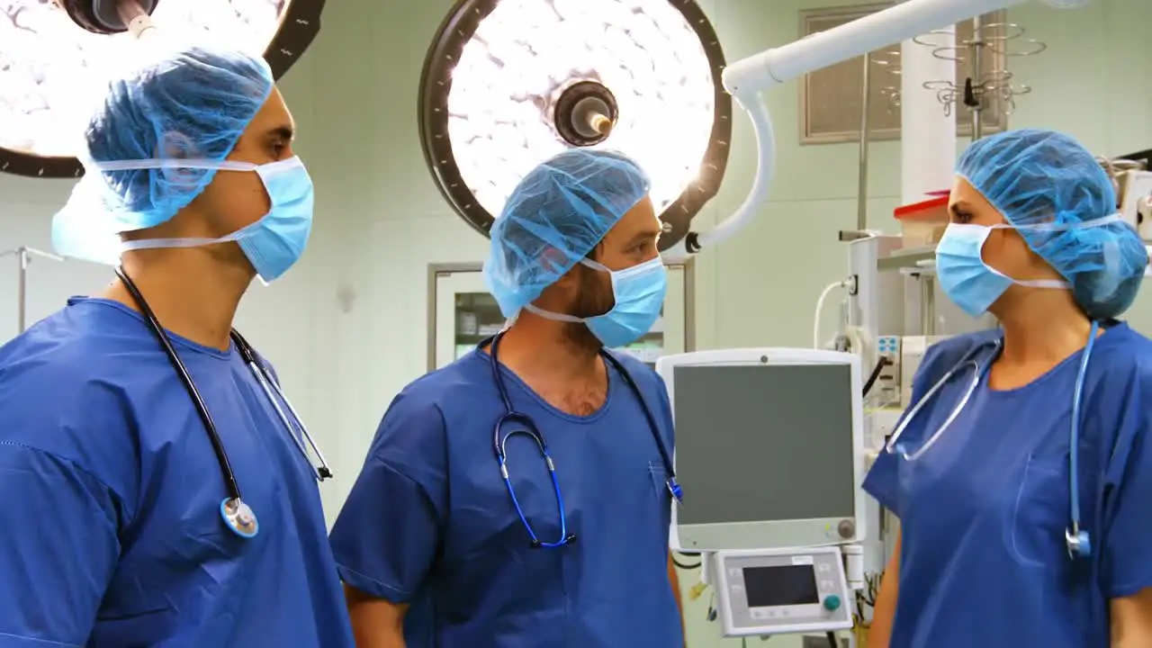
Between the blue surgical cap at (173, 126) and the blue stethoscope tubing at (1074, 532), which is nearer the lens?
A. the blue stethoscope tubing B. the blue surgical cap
B. the blue surgical cap
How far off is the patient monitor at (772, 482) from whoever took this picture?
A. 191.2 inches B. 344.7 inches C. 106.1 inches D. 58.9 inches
C. 106.1 inches
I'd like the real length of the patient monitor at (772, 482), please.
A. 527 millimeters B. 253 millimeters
A. 527 millimeters
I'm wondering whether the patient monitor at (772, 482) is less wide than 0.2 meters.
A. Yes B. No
B. No
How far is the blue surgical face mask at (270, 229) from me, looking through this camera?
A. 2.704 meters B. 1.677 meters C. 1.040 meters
B. 1.677 meters
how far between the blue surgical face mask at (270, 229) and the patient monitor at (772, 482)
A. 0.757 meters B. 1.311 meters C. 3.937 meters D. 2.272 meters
B. 1.311 meters
